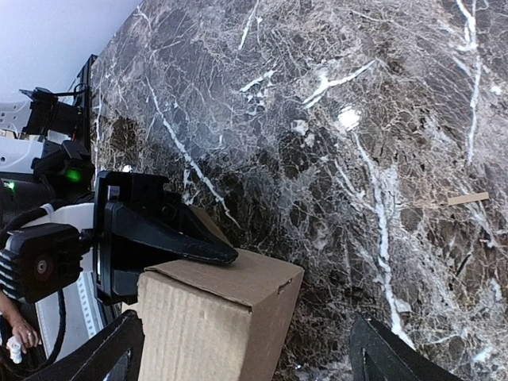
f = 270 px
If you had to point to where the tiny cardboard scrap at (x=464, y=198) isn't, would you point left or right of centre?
left

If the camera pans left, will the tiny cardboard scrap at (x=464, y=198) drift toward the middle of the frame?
no

